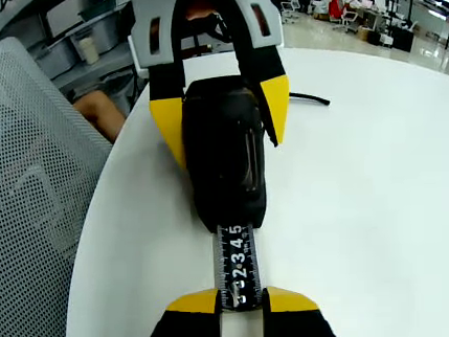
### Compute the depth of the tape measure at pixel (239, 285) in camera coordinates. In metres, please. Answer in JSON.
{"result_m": 0.112}

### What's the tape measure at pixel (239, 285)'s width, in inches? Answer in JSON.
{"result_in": 0.9}

